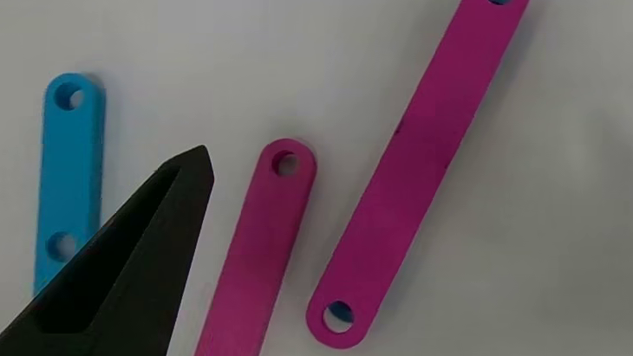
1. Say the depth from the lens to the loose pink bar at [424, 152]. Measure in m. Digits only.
0.169
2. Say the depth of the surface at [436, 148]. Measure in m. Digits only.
0.168
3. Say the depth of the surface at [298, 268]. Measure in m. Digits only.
0.184
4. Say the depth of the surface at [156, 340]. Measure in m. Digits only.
0.101
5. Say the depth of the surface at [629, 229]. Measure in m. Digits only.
0.164
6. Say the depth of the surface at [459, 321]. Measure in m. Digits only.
0.171
